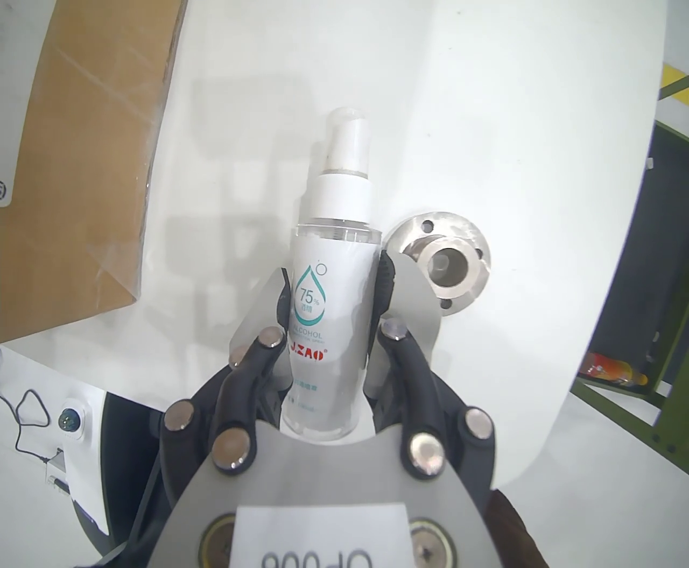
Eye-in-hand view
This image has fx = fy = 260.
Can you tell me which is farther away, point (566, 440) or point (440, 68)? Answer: Point (566, 440).
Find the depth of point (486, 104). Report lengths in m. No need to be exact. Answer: 0.13 m.
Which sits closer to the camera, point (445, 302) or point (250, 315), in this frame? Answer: Point (250, 315).
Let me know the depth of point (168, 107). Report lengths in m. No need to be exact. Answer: 0.15 m.
